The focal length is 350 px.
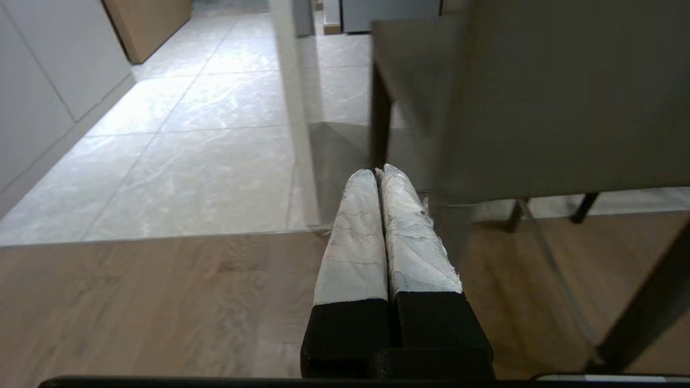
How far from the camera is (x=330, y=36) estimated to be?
2.283 metres

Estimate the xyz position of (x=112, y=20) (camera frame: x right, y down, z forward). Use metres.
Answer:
(-1.297, -0.966, 1.944)

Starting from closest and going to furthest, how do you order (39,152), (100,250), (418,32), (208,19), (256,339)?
(418,32) < (256,339) < (100,250) < (39,152) < (208,19)

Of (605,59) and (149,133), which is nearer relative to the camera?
(605,59)

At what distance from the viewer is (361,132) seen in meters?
1.416

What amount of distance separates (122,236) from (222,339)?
1.620 ft

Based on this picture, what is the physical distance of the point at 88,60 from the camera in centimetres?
151.3

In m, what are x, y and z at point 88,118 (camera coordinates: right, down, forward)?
(-1.102, -0.324, 1.491)

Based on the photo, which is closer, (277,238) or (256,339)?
(256,339)

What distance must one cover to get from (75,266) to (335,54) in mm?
1636

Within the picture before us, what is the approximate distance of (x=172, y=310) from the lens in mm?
845

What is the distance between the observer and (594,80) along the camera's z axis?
24.3 centimetres

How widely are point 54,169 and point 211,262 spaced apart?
855mm

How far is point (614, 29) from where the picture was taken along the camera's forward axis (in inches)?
8.65

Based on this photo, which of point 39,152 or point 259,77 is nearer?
point 39,152

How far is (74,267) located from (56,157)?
2.014 ft

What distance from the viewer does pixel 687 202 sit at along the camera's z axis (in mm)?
1039

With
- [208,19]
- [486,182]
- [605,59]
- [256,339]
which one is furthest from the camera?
[208,19]

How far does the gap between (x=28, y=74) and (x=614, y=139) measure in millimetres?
1680

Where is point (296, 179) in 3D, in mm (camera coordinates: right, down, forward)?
(-165, -51, 1207)

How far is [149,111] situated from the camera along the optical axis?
5.296 feet

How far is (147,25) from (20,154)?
1.356 metres

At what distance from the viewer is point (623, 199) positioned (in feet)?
3.474
